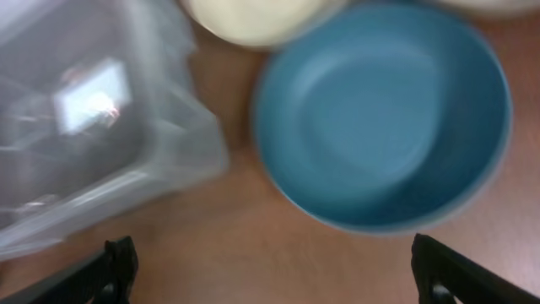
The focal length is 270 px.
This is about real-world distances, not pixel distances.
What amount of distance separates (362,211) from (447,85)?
137 mm

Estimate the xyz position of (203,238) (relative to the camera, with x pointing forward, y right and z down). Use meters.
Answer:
(0.312, -0.073, 0.100)

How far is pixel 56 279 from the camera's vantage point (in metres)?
0.07

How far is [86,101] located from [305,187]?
0.35 meters

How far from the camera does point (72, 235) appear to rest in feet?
1.24

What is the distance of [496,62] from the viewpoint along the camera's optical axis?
0.20m

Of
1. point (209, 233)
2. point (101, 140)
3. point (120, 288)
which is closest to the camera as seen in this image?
point (120, 288)

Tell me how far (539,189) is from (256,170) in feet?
0.81

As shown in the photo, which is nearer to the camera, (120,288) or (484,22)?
(120,288)

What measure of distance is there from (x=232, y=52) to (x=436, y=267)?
0.32 meters

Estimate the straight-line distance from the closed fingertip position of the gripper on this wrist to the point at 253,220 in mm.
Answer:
206

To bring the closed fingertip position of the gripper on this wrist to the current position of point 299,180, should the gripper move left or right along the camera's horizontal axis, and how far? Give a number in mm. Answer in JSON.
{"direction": "right", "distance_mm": 31}

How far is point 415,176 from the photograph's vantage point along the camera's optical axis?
0.25 m

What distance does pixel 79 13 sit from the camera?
33.5 cm

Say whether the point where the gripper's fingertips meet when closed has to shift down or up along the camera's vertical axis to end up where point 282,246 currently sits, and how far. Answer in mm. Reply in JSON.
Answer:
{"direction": "down", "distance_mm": 63}

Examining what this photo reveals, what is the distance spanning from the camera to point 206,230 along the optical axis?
12.29 inches

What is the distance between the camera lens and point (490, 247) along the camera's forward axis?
225 mm

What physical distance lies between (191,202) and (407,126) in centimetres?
24.7

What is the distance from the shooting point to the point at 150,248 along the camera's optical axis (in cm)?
33.3

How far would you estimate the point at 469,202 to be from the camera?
9.24 inches

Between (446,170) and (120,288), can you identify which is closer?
(120,288)

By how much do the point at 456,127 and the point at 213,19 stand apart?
0.914 ft

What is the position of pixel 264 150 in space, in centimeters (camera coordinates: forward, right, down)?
(25.8, -0.3, 0.0)

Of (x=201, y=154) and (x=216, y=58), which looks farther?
(x=216, y=58)

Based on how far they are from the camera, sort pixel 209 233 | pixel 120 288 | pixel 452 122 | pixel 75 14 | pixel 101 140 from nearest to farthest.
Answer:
pixel 120 288, pixel 452 122, pixel 209 233, pixel 75 14, pixel 101 140

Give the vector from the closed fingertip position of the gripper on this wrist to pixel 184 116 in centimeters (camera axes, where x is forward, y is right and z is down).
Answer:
(13.6, -7.0, -6.4)

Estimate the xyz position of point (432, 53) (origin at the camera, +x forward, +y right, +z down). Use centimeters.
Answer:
(24.7, 15.0, -8.9)
